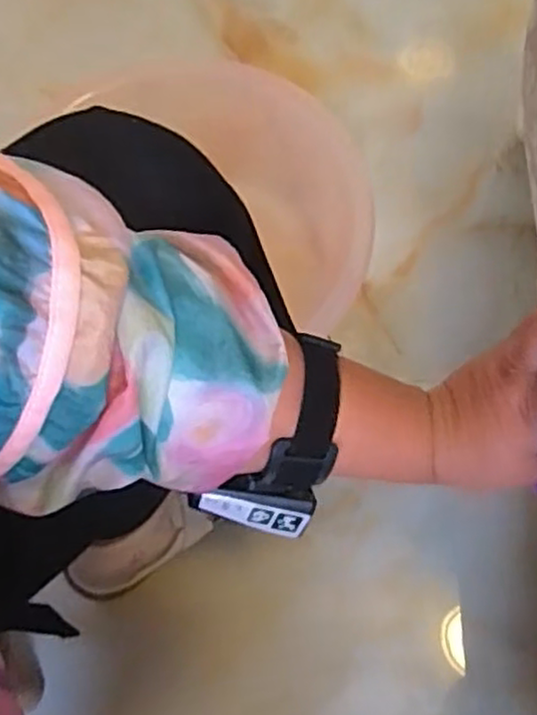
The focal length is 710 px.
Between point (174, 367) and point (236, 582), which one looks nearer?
point (174, 367)

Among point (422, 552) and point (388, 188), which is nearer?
point (422, 552)

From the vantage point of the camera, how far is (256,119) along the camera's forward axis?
0.828 meters

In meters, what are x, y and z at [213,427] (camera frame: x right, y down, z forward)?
(-0.023, 0.032, 0.315)

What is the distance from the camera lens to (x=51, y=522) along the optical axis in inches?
23.50

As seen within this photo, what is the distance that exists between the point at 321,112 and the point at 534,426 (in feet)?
1.819

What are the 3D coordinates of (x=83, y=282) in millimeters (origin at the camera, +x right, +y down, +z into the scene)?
(-64, -26, 264)

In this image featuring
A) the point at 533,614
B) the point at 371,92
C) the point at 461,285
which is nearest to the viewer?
the point at 533,614

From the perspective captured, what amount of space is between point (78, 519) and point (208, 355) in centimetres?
34.6

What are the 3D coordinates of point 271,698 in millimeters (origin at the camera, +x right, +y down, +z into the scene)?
(5, 336, 681)

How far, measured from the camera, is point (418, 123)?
0.896 metres

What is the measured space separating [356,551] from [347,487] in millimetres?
66

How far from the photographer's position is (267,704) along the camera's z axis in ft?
2.228

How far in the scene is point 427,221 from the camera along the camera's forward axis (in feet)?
2.743

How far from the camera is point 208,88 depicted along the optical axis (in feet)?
2.710

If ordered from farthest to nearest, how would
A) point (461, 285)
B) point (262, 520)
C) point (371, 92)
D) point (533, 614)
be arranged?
1. point (371, 92)
2. point (461, 285)
3. point (533, 614)
4. point (262, 520)

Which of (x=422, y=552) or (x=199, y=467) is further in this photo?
(x=422, y=552)

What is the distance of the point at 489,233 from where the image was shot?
0.821 meters

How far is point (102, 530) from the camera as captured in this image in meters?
0.601

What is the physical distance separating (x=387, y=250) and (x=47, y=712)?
588 millimetres

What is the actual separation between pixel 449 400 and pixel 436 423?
0.67 inches

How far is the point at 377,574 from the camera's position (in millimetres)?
700

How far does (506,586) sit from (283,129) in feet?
1.820
